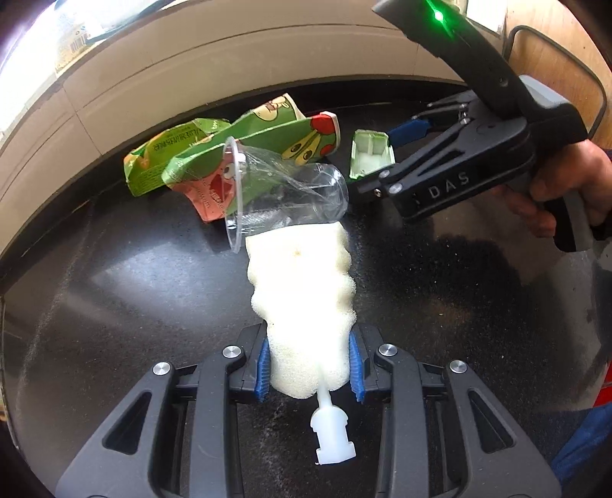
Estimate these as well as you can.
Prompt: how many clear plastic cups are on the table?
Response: just one

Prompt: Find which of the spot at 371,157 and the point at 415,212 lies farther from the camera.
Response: The spot at 371,157, by depth.

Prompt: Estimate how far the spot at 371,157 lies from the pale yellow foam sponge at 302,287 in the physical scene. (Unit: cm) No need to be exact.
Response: About 14 cm, straight-line.

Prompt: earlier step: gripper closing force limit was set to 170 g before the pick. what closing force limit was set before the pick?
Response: 170 g

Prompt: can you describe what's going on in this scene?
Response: a gripper with blue-lined jaws is reaching over a dark, shiny table towards a pale spongy thing with a white handle. a clear cup, some crumpled colourful packaging and a small green item lie further back. on the right, someone's hand is holding another black gripper device.

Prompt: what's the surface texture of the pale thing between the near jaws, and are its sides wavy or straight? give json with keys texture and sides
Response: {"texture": "spongy", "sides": "wavy"}

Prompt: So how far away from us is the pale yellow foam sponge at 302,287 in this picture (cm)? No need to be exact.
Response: I'd say 10 cm.

